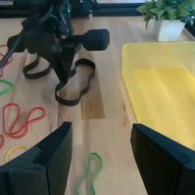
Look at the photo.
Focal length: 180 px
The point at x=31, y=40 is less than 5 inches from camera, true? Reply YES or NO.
NO
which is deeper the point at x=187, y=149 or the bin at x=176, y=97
The bin at x=176, y=97, it's more distant.
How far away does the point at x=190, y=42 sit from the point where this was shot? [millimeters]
399 millimeters or so.
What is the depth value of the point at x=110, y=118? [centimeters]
32 centimeters.
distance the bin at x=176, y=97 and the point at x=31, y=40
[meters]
Somewhere around 0.30 meters.
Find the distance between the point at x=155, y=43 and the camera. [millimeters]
Somewhere near 387 millimeters.
